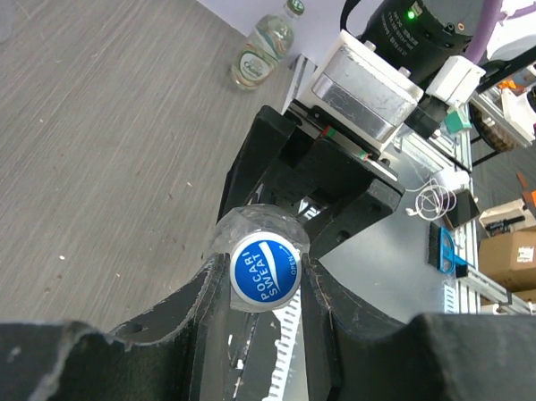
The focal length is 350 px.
The cap seen at x=264, y=274 lies roughly 1.7 centimeters from the fingertips.
